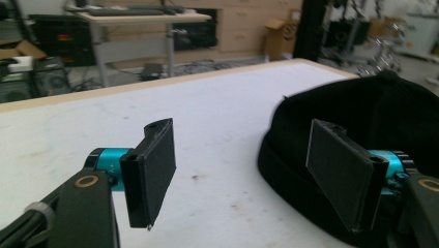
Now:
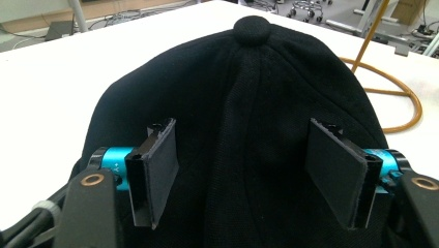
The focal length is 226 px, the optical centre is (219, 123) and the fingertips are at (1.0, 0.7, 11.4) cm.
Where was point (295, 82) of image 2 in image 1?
[408, 106]
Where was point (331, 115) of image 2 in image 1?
[434, 125]
